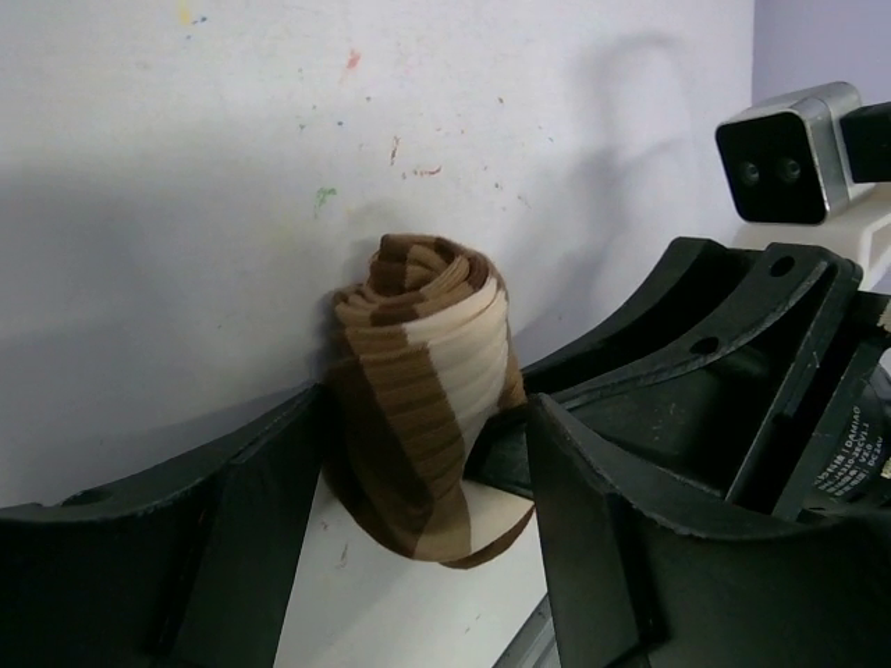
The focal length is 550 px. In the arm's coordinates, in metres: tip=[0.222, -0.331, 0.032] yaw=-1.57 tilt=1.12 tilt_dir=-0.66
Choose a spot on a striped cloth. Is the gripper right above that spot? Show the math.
Striped cloth: at (425, 369)
Going straight down, the gripper lands at: (358, 390)
Gap right in the image ≈ -0.010 m, ignoring height (the point only appears right of the landing spot because of the viewpoint)
Gap up in the image ≈ 0.011 m
Image right, in the arm's axes = (cos(yaw), sin(yaw)) = (cos(-1.57), sin(-1.57)) = (0.001, -1.000)
Image up, in the arm's axes = (-sin(yaw), cos(yaw)) = (1.000, 0.001)
Move = gap right × image right + gap up × image up = -0.010 × (0.001, -1.000) + 0.011 × (1.000, 0.001) = (0.011, 0.010) m
Target = tip + move = (0.222, -0.331) + (0.011, 0.010) = (0.233, -0.321) m
Distance to move = √(0.011² + 0.010²) = 0.015 m
Lined up (within 0.02 m)? 0.015 < 0.02, so yes
